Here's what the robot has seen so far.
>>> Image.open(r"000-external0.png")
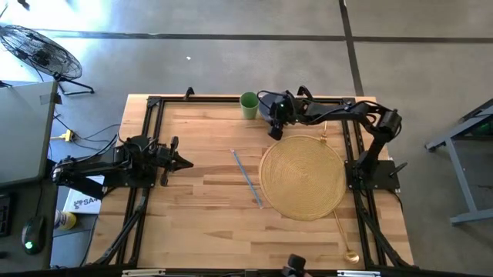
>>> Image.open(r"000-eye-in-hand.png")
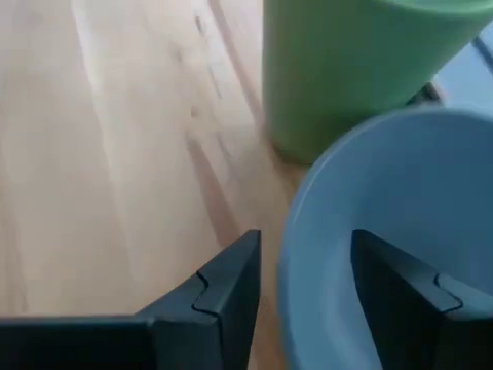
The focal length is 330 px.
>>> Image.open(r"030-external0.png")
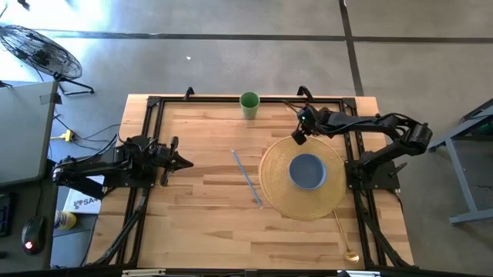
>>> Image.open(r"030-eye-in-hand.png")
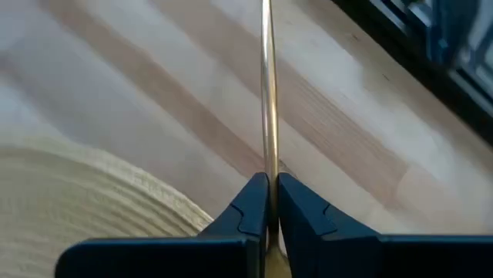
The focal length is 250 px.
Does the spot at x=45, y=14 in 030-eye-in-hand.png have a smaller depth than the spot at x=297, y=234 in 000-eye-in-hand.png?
no
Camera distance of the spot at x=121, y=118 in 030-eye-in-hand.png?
approximately 0.145 metres
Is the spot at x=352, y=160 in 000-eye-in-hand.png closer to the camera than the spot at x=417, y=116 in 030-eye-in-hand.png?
yes
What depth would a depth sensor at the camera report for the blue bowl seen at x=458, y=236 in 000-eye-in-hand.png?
approximately 0.152 metres
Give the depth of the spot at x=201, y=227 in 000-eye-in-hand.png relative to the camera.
approximately 0.186 metres
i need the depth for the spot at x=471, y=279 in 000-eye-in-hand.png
approximately 0.151 metres
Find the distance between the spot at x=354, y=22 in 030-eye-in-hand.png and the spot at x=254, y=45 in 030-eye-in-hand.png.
approximately 0.081 metres
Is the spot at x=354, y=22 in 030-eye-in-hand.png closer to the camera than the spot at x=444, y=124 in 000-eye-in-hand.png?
no
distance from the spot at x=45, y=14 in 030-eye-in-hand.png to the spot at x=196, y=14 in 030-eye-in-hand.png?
approximately 0.086 metres
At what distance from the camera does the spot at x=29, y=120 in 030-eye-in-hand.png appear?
approximately 0.133 metres
